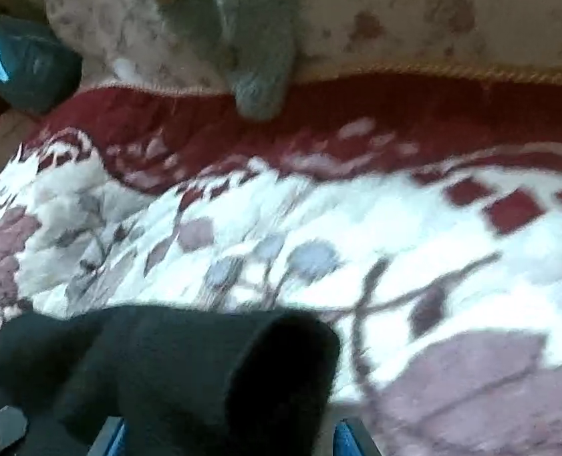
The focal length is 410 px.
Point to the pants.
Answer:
(199,416)

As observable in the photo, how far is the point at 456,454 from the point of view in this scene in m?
0.104

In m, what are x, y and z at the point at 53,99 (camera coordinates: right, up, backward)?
(-0.554, 0.359, -0.907)

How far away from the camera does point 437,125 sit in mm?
249

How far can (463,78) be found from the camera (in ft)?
0.868

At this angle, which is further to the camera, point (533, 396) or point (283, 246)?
point (283, 246)

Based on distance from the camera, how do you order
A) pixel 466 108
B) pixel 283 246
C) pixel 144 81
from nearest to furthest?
1. pixel 283 246
2. pixel 466 108
3. pixel 144 81

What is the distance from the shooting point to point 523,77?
0.236 metres

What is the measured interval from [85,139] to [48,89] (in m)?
0.567

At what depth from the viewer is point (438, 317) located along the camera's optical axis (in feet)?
0.476

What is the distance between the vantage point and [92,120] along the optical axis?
48.1 cm

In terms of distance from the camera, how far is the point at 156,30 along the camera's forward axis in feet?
1.519

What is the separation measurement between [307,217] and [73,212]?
12.10 inches

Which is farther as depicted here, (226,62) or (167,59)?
(167,59)

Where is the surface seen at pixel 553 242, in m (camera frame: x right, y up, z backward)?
(0.111, 0.001, -0.142)

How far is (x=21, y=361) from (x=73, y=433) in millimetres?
51

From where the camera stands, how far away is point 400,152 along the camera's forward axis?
0.244m

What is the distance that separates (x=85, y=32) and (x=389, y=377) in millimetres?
733
